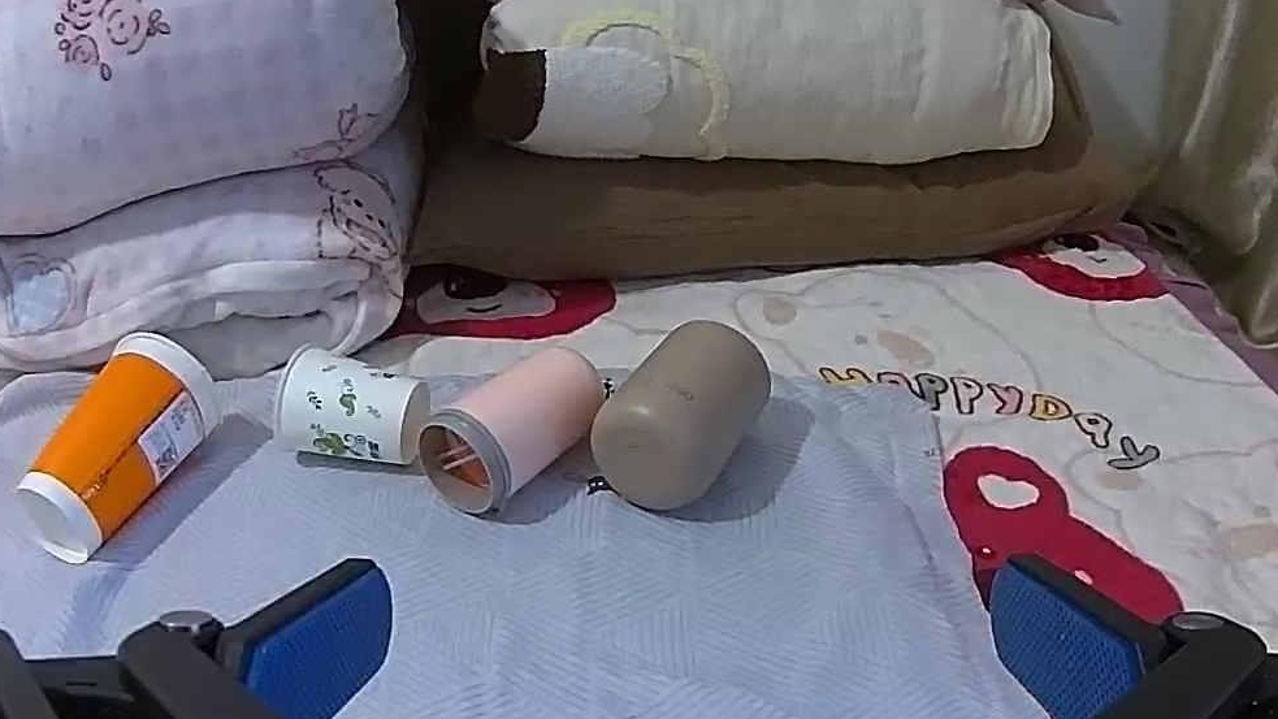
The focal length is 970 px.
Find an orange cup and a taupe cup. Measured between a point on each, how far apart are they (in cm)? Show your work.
Orange cup: at (116, 449), depth: about 48.3 cm
Taupe cup: at (681, 416), depth: about 51.8 cm
Gap across the image: about 32.3 cm
Depth gap = 51.8 - 48.3 = 3.5 cm
Straight-line distance = sqrt(gap across the image^2 + depth gap^2) = sqrt(32.3^2 + 3.5^2) = 32.5 cm
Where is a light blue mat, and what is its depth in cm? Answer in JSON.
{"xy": [640, 657], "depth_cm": 45.7}
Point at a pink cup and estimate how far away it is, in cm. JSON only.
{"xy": [510, 429], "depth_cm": 52.5}
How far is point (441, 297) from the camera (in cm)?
77.9
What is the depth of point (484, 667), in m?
0.444
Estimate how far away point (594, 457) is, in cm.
54.2
